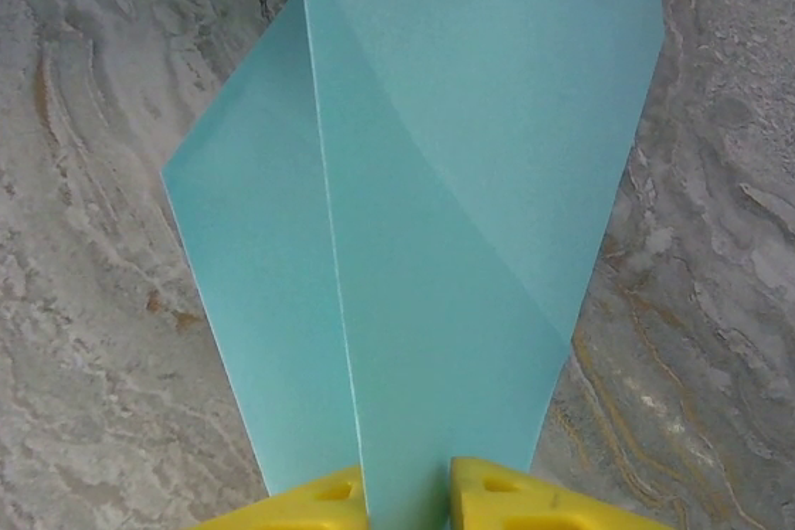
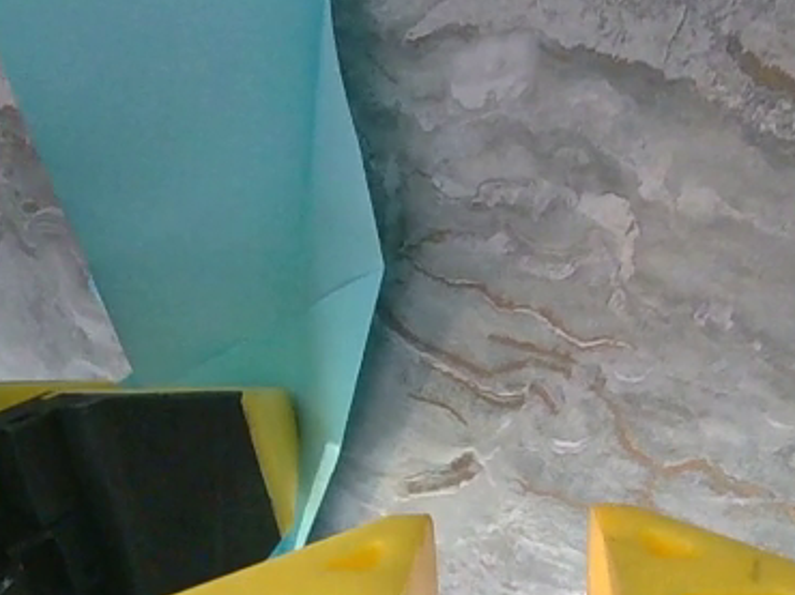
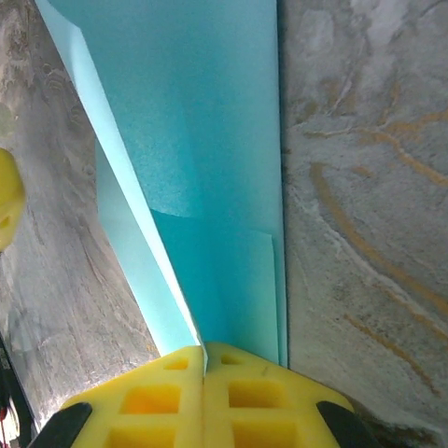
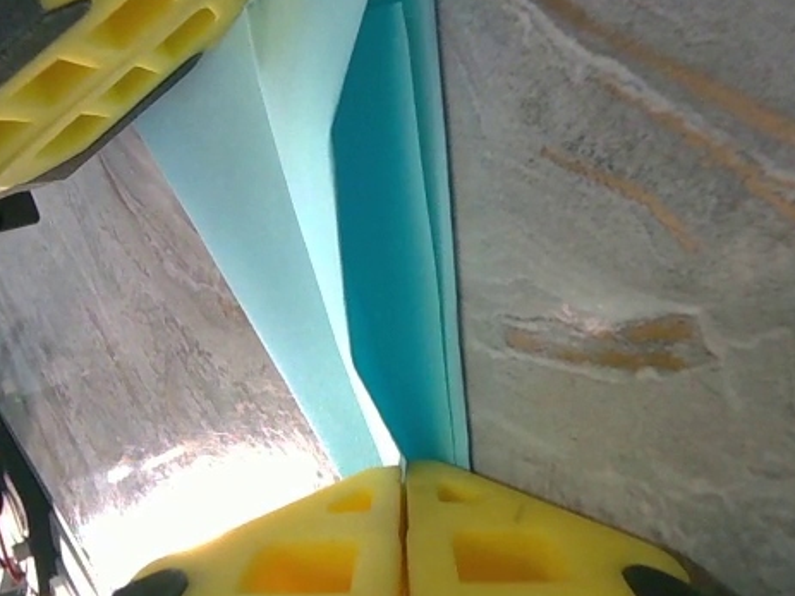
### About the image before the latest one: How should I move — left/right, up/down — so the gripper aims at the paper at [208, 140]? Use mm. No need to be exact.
1 millimetre right and 53 millimetres up, roughly.

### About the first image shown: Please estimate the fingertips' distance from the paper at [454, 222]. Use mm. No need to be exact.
47 millimetres.

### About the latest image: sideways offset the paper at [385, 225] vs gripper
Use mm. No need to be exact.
Roughly 3 millimetres left for the paper at [385, 225].

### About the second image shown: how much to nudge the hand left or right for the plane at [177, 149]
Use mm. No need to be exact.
Should be 84 millimetres left.

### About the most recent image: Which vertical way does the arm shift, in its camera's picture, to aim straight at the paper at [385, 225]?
Head up to aim at the paper at [385, 225].

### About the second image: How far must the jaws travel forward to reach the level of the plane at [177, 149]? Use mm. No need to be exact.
134 millimetres along the approach axis.

